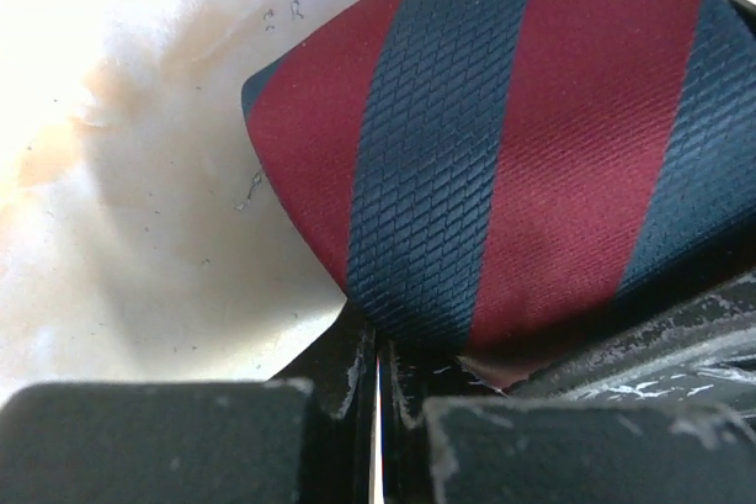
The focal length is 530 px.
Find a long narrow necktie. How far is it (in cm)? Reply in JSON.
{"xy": [527, 128], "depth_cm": 7.7}
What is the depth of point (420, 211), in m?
0.083
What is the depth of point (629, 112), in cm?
7.4
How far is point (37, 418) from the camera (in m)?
0.032
